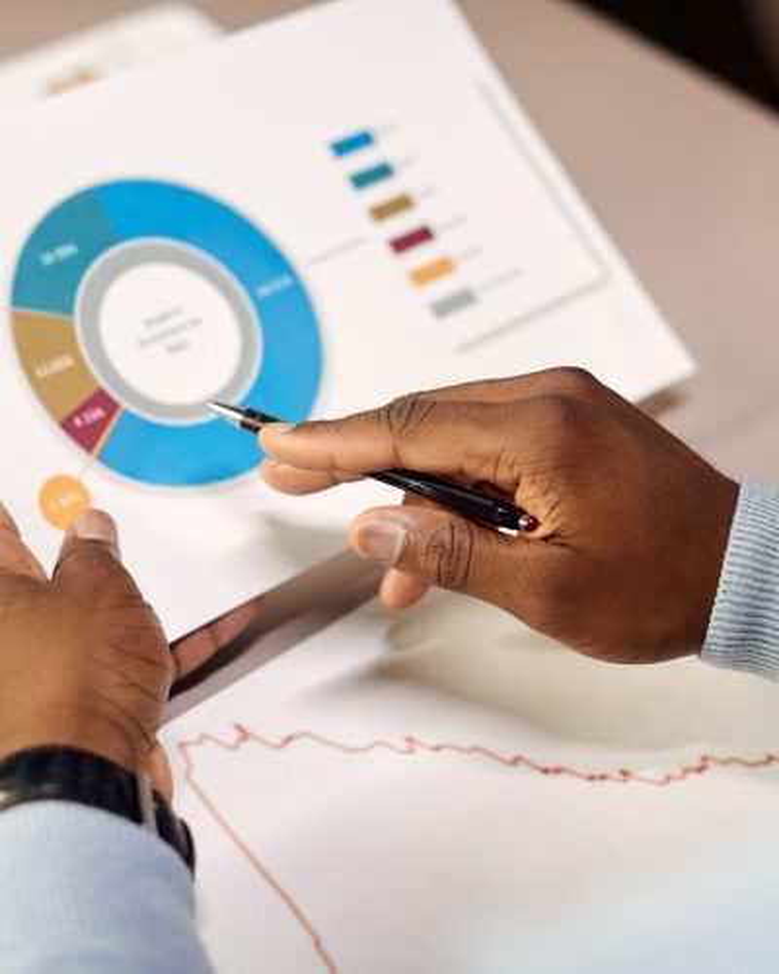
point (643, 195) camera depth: 93.4 cm
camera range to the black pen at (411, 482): 66.4 cm
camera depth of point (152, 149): 76.1 cm
